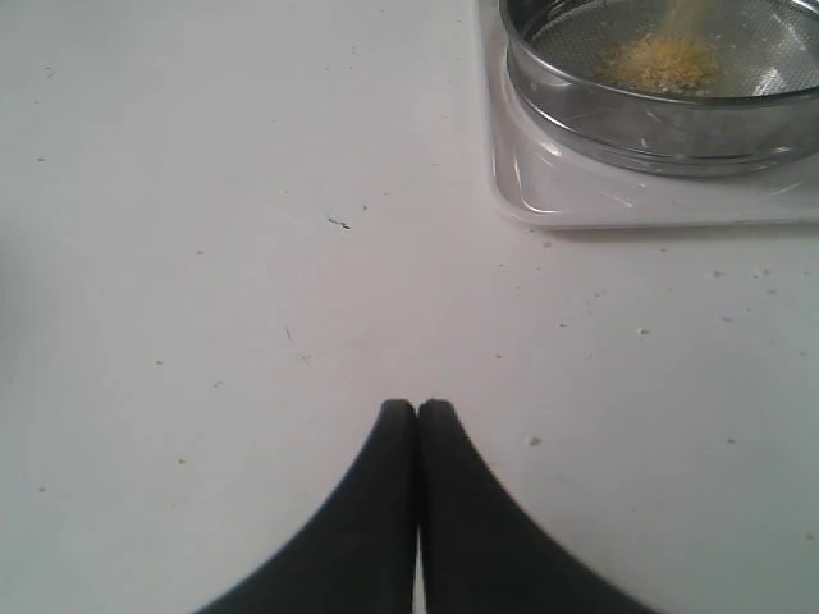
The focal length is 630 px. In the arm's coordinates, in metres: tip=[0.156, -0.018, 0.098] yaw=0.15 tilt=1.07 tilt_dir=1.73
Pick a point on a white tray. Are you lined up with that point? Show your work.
White tray: at (556, 188)
Where the gripper would land, going straight down: (417, 598)
Error right in the image ≈ 0.071 m
Error up in the image ≈ 0.190 m
Image right, in the arm's axes = (cos(yaw), sin(yaw)) = (cos(0.15), sin(0.15)) = (0.989, 0.149)
Image up, in the arm's axes = (-sin(yaw), cos(yaw)) = (-0.149, 0.989)
Move = error right × image right + error up × image up = 0.071 × (0.989, 0.149) + 0.190 × (-0.149, 0.989) = (0.042, 0.198) m
Goal = tip + move = (0.156, -0.018) + (0.042, 0.198) = (0.198, 0.180) m
Distance to move = √(0.042² + 0.198²) = 0.202 m
Lined up (within 0.02 m)? 0.202 ≥ 0.02, so no
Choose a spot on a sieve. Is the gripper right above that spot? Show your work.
Sieve: at (751, 120)
Where the gripper would land, going straight down: (417, 598)
Error right in the image ≈ 0.147 m
Error up in the image ≈ 0.181 m
Image right, in the arm's axes = (cos(yaw), sin(yaw)) = (cos(0.15), sin(0.15)) = (0.989, 0.149)
Image up, in the arm's axes = (-sin(yaw), cos(yaw)) = (-0.149, 0.989)
Move = error right × image right + error up × image up = 0.147 × (0.989, 0.149) + 0.181 × (-0.149, 0.989) = (0.118, 0.201) m
Goal = tip + move = (0.156, -0.018) + (0.118, 0.201) = (0.274, 0.183) m
Distance to move = √(0.118² + 0.201²) = 0.233 m
Lined up (within 0.02 m)? 0.233 ≥ 0.02, so no
